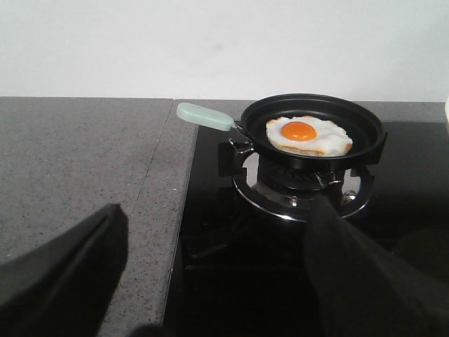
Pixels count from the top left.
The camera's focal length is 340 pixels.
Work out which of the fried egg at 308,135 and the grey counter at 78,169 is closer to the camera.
the fried egg
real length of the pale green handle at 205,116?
about 6.7 cm
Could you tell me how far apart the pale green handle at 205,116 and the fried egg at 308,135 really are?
about 12.8 cm
